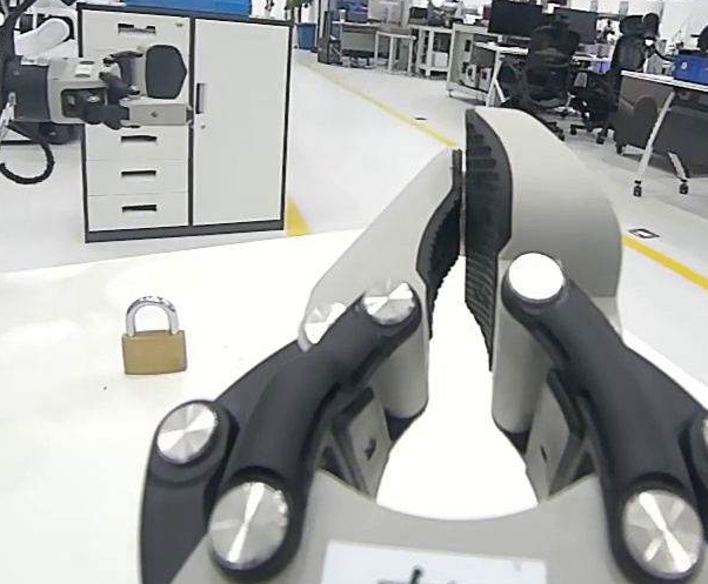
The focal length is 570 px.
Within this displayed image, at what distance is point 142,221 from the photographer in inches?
98.04

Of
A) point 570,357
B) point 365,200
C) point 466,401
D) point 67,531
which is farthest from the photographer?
point 365,200

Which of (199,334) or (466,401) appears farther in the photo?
(199,334)

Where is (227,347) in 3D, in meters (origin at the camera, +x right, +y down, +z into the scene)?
(-0.104, 0.046, 0.522)

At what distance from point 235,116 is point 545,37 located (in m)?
3.94

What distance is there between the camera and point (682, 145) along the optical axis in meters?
3.48

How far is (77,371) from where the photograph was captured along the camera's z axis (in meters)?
0.50

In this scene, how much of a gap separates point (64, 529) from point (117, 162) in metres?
2.22

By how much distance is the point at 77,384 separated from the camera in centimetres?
48.2

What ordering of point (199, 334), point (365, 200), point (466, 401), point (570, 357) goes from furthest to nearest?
point (365, 200), point (199, 334), point (466, 401), point (570, 357)

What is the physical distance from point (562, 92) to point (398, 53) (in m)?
2.34

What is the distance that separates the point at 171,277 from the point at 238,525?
59.7 cm

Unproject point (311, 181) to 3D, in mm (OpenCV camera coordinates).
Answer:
(-232, -630, 3308)

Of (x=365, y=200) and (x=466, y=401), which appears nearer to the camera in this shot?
(x=466, y=401)

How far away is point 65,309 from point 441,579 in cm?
58.9

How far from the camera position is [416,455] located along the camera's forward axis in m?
0.41

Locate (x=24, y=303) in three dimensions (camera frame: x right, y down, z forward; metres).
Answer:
(-0.313, 0.010, 0.591)

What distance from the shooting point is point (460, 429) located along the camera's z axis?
0.42 meters

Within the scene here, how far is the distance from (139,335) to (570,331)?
1.485ft

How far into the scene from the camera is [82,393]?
1.559ft

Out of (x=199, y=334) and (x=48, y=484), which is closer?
(x=48, y=484)

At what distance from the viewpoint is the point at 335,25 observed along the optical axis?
6.22 m

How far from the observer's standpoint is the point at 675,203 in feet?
10.74
